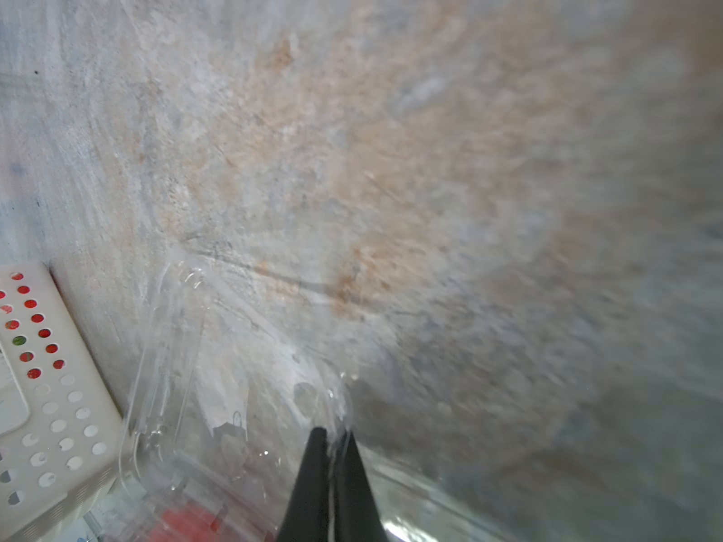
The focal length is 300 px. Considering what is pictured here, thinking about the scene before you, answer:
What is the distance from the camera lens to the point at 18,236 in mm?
308

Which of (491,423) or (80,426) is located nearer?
(491,423)

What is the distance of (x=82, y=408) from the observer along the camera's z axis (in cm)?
22.9

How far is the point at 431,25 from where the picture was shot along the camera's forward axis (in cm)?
6.2

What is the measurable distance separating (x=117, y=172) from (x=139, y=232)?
31mm

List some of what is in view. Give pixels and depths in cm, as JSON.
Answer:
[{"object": "empty punnet", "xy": [187, 375], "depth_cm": 15.8}]

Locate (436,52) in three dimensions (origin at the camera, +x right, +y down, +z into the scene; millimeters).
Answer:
(15, -41, 63)

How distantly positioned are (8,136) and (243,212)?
0.313 meters

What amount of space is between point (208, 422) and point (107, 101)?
0.517 ft

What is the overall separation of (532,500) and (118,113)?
20.4 centimetres

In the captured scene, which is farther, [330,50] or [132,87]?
[132,87]

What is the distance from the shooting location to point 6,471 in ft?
0.602

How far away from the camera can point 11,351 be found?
0.217 meters

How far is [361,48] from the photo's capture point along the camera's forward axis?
0.230 ft

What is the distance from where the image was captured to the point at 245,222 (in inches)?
4.14

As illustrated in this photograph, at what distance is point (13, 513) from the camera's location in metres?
0.177

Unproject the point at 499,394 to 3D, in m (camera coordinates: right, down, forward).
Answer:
(0.032, 0.027, 0.073)

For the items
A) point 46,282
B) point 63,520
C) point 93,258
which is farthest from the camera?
point 46,282
